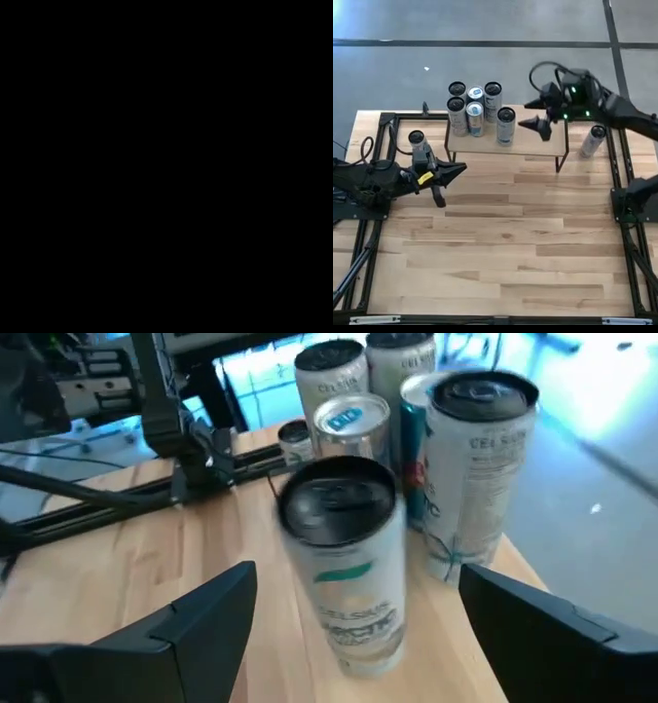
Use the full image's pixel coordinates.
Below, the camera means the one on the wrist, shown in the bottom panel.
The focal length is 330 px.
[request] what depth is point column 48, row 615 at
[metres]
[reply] 0.508
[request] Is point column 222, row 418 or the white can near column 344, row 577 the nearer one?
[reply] white can near column 344, row 577
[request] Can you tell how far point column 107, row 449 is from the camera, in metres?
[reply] 2.514
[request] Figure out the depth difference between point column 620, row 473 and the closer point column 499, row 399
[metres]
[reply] 1.428
